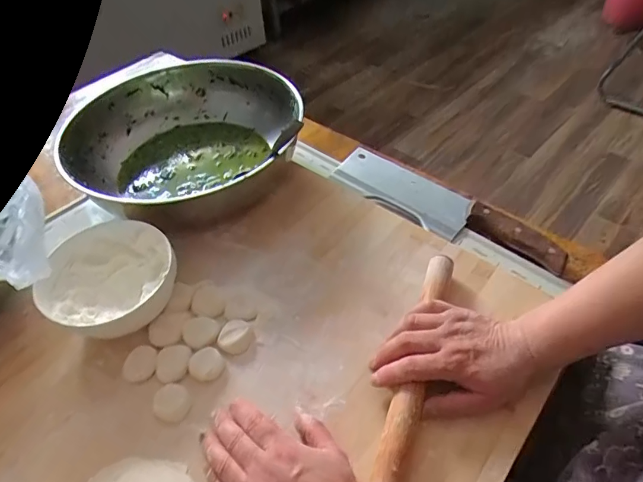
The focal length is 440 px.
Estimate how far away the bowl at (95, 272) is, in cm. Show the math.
Opposite edges: (32, 287), (174, 286)
Actual size ≈ 14.8 cm
Size in pixels = √((174 - 32)² + (287 - 286)²) = 142 px
Distance from the camera = focal length · actual size / size in pixels = 440 · 14.8 / 142 = 45.9 cm
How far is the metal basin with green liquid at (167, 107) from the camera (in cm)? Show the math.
Opposite edges: (54, 160), (298, 89)
Actual size ≈ 34.3 cm
Size in pixels = √((298 - 54)² + (160 - 89)²) = 254 px
Distance from the camera = focal length · actual size / size in pixels = 440 · 34.3 / 254 = 59.4 cm
